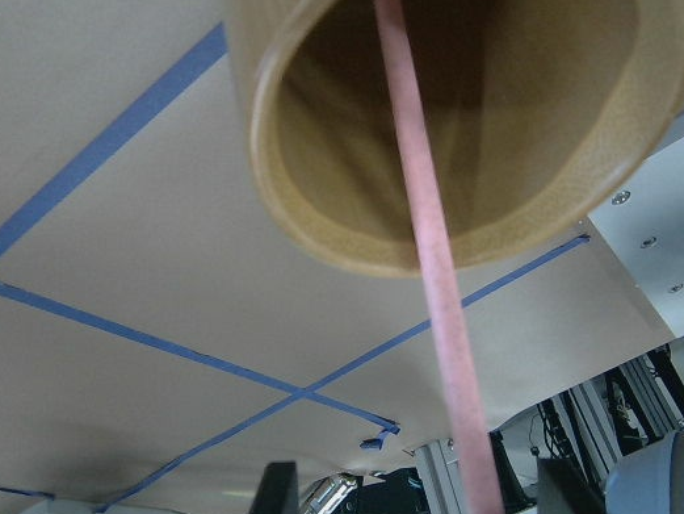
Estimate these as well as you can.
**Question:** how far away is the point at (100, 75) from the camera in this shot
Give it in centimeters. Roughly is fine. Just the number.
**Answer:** 23

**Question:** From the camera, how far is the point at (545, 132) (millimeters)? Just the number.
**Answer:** 141

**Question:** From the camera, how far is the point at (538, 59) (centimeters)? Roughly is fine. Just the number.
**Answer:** 15

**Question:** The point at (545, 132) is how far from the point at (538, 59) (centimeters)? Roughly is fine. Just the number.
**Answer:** 2

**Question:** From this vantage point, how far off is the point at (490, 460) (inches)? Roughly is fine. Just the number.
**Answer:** 5

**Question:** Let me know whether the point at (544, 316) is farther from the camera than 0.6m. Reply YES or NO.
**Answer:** NO

